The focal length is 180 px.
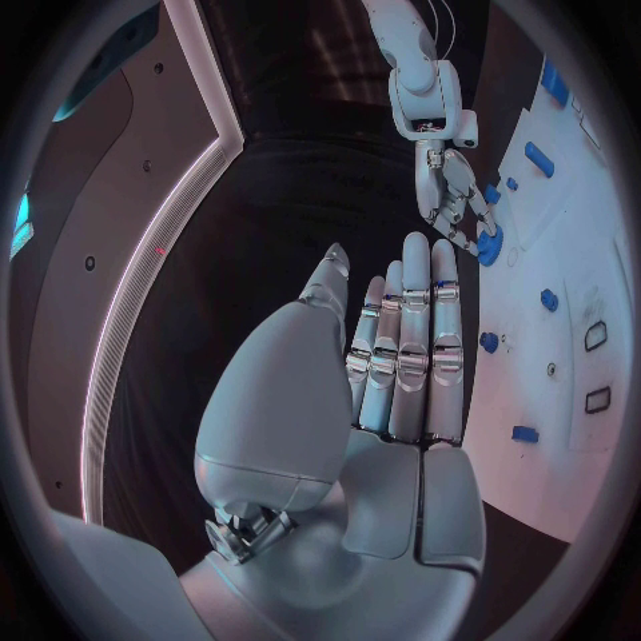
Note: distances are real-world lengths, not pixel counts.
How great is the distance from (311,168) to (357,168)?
0.28 m

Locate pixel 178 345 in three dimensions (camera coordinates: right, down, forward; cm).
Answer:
(-75.8, 9.7, 76.9)

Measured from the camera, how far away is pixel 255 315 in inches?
29.97

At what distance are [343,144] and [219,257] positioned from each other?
993 mm

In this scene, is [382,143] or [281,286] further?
[382,143]

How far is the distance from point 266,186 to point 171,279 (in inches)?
30.14

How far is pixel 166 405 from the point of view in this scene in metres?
0.69

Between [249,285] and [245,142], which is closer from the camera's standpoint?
[249,285]

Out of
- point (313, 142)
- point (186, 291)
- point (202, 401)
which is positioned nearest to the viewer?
point (202, 401)

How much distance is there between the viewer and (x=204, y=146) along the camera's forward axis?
92.9cm

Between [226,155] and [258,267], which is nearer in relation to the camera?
[258,267]

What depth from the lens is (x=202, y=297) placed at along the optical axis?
2.715 ft

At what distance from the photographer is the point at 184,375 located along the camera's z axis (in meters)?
0.72

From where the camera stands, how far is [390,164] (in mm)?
913

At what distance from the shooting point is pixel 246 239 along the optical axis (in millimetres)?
887

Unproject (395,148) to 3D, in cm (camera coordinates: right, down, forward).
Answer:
(48.9, -93.7, 95.8)

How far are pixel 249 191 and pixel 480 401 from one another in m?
1.31

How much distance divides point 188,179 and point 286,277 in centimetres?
103.2

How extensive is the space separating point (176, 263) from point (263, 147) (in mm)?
962

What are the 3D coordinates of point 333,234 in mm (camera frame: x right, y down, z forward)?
(45, -330, 817)

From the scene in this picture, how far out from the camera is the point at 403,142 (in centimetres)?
91.3

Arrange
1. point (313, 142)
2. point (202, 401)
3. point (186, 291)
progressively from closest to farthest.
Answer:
point (202, 401), point (186, 291), point (313, 142)

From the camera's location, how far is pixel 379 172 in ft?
2.95
